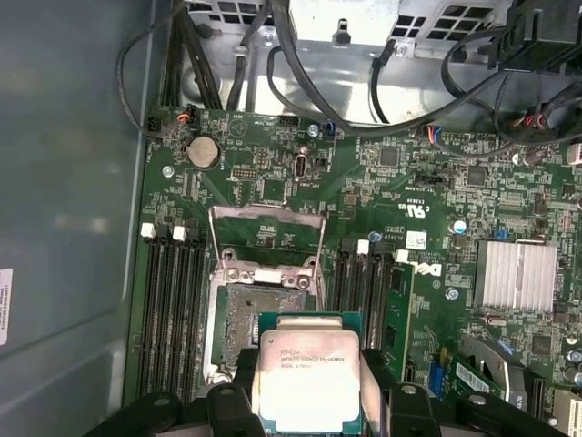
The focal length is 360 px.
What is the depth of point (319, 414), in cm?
15.3
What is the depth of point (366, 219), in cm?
23.8
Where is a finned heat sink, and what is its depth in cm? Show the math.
Pixel: (516, 272)
Endpoints: (476, 272), (553, 279)
Size in the image = √((553 − 476)² + (279 − 272)²) = 77 px
Real size ≈ 4.8 cm
Distance = focal length × real size / size in the image = 360 × 4.8 / 77 = 22.4 cm
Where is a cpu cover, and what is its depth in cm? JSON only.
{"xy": [269, 212], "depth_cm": 23.9}
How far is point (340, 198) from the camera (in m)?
0.239
